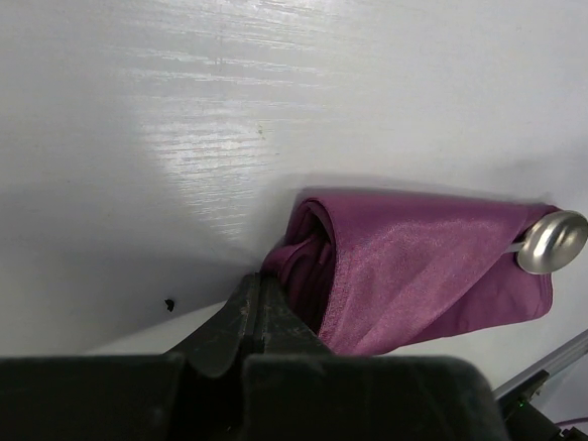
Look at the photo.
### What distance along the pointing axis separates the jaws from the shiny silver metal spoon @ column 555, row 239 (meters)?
0.07 meters.

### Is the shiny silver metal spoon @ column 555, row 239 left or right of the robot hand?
Right.

